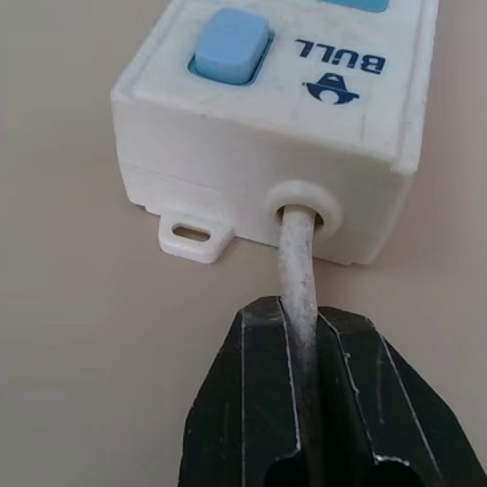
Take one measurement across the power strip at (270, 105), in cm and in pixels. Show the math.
Physical size ~ 6.4 cm
Edge pixels: (111, 103), (425, 107)
Size in pixels = sqrt((425 - 111)**2 + (107 - 103)**2) = 314 px
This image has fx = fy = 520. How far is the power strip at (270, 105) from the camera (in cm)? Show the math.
Depth = focal length * physical size / size in pixels = 520 * 6.4 / 314 = 10.6 cm
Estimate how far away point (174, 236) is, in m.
0.12
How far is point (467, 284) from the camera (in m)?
0.13
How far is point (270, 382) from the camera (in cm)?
6.8
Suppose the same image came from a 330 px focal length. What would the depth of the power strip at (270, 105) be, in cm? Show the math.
Depth = focal length * physical size / size in pixels = 330 * 6.4 / 314 = 6.7 cm
